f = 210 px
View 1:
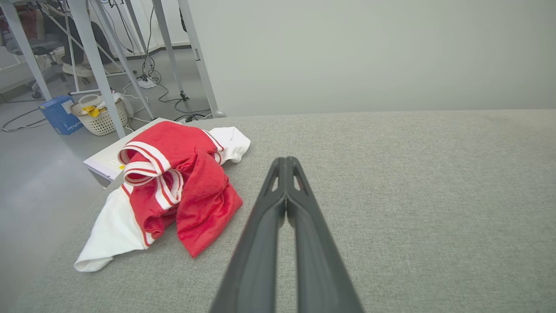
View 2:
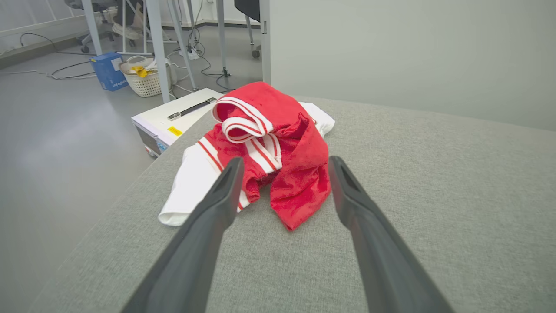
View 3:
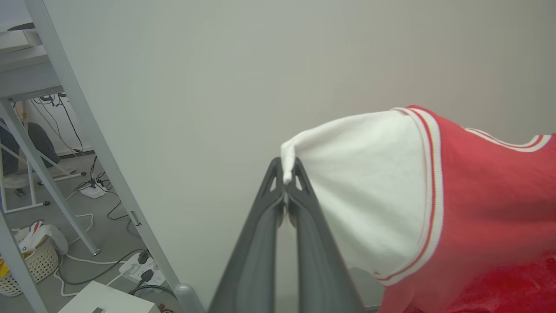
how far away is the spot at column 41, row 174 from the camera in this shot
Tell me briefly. Its depth is about 69.2 cm.
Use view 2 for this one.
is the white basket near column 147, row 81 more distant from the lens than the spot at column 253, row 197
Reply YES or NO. YES
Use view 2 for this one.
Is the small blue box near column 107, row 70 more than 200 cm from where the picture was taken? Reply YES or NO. NO
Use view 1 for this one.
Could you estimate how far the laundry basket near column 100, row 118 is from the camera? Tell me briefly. The depth is 100.9 cm.
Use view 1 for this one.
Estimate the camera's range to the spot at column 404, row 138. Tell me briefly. The camera is 33.8 cm from the spot at column 404, row 138.
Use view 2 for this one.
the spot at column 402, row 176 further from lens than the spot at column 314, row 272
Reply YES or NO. YES
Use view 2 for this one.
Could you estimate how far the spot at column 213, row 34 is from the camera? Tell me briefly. The camera is 222.4 cm from the spot at column 213, row 34.
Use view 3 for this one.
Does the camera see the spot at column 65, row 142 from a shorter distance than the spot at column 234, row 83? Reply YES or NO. NO
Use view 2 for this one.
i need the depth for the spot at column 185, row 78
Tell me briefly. Estimated at 127.1 cm.
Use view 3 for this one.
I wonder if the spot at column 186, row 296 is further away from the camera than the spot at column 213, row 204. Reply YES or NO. YES
